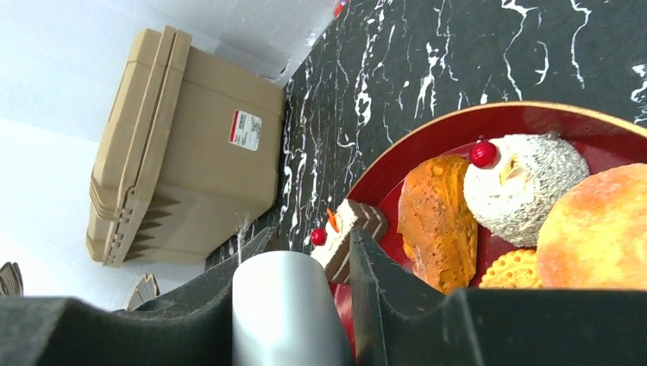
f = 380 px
**How long would a straight line from the surface at <398, 278> to the surface at <482, 166> be? Answer in millimetres.**
About 108 mm apart.

**depth from camera for the surface at <272, 329>
Answer in millimetres.**
It's roughly 80 mm from the lens.

**Depth to the surface at <577, 310>, please. Answer in millimetres.**
It's 32 mm away.

**Kindly provide the distance between the surface at <522, 212> and the surface at <272, 329>. Answer in millimetres.**
Around 131 mm.

**Tell me the distance between the camera and the surface at <409, 3>. Answer in millimetres.**
Its depth is about 346 mm.

